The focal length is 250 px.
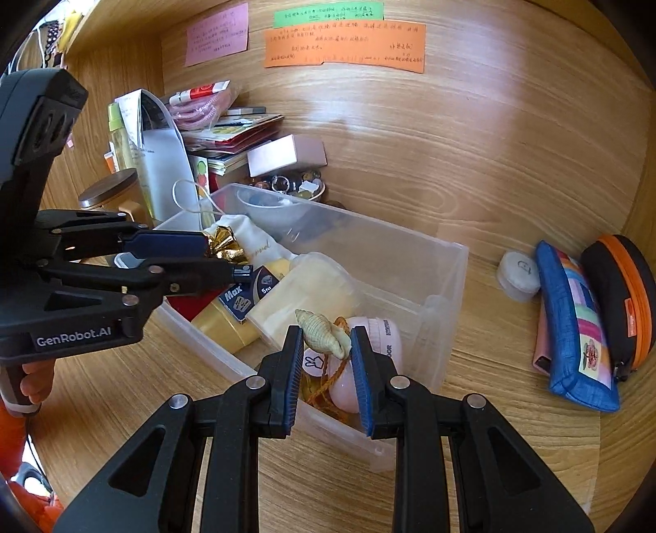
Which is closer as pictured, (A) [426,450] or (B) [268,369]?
(A) [426,450]

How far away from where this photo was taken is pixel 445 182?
26.0cm

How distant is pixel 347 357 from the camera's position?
0.120 metres

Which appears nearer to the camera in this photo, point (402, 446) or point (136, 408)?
point (402, 446)

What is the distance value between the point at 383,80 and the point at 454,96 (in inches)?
3.17

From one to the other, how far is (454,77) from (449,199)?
14.8 cm

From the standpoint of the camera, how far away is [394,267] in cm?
22.2

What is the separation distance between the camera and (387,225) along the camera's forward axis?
0.200m

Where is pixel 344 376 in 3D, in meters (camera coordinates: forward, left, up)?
(0.123, -0.010, -0.054)

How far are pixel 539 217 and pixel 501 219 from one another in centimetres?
5.3

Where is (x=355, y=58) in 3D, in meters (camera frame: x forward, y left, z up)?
(0.210, -0.035, 0.243)

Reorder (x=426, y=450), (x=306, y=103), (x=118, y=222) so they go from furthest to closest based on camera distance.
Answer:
1. (x=306, y=103)
2. (x=118, y=222)
3. (x=426, y=450)

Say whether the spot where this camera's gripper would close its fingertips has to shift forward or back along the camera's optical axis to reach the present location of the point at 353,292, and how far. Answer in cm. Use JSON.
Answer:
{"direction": "forward", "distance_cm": 3.5}

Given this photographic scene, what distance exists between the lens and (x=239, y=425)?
57 millimetres

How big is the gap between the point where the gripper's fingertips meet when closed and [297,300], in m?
0.039

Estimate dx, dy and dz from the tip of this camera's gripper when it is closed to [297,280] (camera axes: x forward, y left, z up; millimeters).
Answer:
(36, 18, 31)

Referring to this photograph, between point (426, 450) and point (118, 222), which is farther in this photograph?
point (118, 222)

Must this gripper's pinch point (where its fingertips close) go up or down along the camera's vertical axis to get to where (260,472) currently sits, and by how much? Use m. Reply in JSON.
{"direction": "down", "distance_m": 0.094}

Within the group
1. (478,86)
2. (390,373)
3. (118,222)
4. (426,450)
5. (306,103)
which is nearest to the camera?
(426,450)

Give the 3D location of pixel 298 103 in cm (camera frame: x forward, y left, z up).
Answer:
(27.6, 3.4, 22.0)

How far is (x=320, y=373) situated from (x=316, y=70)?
1.055ft

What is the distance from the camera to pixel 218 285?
0.136 metres

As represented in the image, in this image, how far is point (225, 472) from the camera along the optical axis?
0.041 m

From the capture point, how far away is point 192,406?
0.064 m

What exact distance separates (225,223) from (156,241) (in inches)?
3.96

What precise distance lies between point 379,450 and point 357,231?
0.174 metres

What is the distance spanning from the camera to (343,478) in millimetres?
123
